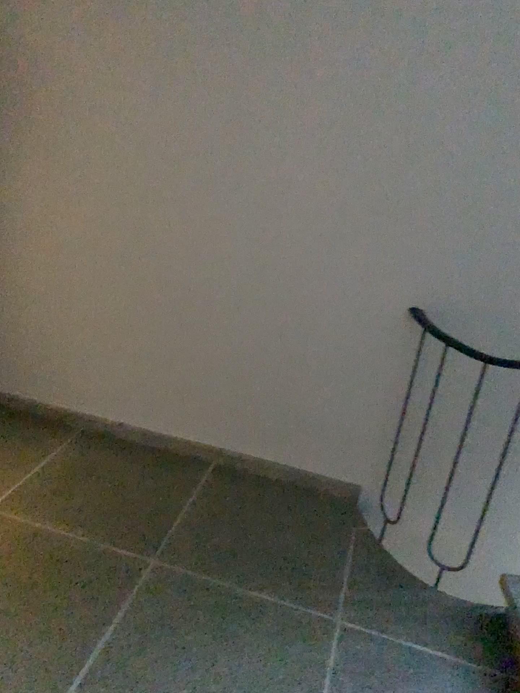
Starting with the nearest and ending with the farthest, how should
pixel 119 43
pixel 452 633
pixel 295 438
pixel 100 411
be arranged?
pixel 452 633 < pixel 119 43 < pixel 295 438 < pixel 100 411

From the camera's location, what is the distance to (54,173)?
2.43 m

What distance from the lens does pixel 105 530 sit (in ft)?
7.11

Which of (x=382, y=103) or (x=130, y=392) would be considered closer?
(x=382, y=103)

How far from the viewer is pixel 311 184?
2.18 m

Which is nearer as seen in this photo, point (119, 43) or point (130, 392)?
point (119, 43)

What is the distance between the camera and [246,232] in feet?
7.56

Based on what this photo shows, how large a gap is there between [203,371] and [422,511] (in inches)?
44.7

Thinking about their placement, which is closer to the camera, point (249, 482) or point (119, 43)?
point (119, 43)

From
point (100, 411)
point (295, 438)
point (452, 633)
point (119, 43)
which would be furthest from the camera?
point (100, 411)

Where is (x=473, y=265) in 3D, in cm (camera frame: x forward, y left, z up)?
(212, -79, 27)

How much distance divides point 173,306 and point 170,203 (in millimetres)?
437

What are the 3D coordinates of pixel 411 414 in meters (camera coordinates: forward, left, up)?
(2.37, -0.63, -0.31)

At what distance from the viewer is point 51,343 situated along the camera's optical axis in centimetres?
271

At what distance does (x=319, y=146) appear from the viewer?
2119 mm

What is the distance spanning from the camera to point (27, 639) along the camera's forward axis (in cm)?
171

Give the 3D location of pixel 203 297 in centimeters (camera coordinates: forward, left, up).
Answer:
(244, 24, 17)

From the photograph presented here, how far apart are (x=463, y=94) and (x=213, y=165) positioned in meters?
0.93

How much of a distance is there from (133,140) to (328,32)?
2.77 ft

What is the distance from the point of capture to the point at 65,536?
2109 mm

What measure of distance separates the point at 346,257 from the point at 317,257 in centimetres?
12

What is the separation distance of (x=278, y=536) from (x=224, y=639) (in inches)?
20.8

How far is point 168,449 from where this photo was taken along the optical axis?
8.85 feet
